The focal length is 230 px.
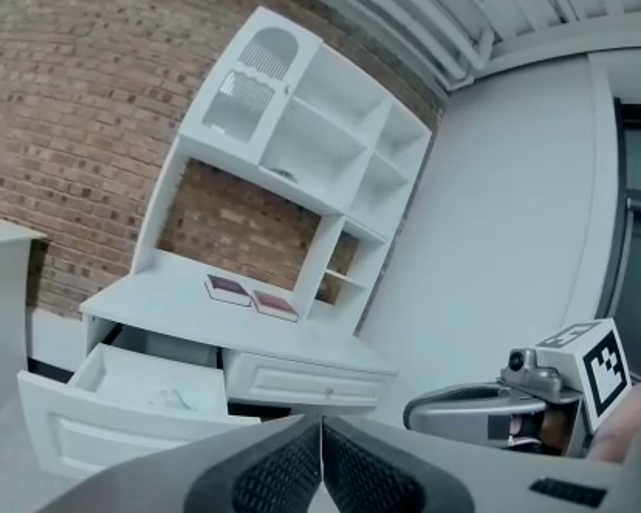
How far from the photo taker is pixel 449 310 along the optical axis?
94.9cm

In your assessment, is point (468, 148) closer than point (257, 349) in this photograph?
No

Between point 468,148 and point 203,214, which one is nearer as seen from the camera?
point 203,214

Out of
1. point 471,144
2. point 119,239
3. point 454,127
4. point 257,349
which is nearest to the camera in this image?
point 257,349

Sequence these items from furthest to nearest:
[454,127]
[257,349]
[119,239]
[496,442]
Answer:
[454,127] > [119,239] > [257,349] > [496,442]

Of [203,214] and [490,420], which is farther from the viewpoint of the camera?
[203,214]

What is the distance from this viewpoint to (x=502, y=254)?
0.855 meters

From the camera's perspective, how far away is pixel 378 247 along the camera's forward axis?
1.184 metres

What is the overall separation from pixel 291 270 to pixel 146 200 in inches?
31.44

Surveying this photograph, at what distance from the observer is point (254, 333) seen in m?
0.652

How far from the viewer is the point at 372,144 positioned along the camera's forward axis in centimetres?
105.1

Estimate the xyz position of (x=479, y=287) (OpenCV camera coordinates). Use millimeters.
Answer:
(679, 111, 884)

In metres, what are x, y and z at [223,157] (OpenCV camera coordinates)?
(-0.360, -0.384, 0.843)

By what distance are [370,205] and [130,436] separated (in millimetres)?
1365

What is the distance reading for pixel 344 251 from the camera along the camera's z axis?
4.426 feet

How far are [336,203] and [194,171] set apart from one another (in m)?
0.679

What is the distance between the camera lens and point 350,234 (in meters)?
1.347

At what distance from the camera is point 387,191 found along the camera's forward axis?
4.174 feet

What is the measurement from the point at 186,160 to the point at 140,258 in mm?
508

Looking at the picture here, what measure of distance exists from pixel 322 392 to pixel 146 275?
765 mm

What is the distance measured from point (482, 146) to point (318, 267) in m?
1.164

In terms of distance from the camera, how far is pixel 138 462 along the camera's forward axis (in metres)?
0.042

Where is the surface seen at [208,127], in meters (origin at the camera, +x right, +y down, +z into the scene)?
(-0.382, -0.458, 0.744)
